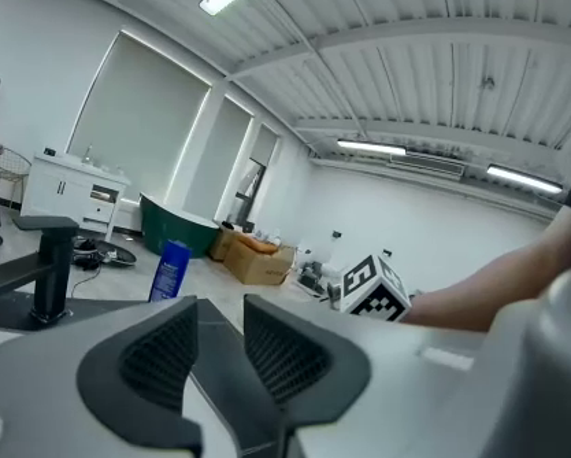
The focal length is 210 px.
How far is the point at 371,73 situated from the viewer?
210.0 centimetres

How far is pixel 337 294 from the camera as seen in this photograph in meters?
0.32

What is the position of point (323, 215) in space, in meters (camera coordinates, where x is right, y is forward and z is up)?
(0.940, 5.194, 0.307)

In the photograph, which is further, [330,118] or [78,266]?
[330,118]

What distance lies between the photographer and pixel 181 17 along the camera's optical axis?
4.949ft

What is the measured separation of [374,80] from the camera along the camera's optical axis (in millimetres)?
2208

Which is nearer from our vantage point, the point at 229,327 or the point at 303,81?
the point at 229,327

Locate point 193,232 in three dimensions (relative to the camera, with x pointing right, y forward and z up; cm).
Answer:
(-116.9, 249.7, -6.7)

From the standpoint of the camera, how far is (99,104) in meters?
1.55

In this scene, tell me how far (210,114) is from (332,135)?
100.24 inches

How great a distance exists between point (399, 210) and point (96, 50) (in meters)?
5.86

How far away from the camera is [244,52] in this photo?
219.8 centimetres

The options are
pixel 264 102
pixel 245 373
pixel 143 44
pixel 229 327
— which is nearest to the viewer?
pixel 245 373

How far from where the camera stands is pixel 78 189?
1.35 meters

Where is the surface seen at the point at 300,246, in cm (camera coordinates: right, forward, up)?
(37.5, 525.0, -42.2)

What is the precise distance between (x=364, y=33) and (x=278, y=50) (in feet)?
3.62

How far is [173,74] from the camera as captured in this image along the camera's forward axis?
7.003ft

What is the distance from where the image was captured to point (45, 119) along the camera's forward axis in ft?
3.56

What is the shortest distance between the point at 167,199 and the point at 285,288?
233.6 cm

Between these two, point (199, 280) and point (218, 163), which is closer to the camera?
point (199, 280)

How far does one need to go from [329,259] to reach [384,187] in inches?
79.68

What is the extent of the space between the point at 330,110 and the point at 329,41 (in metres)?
1.65

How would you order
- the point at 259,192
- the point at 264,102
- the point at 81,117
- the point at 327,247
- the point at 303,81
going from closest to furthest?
the point at 81,117, the point at 303,81, the point at 264,102, the point at 259,192, the point at 327,247
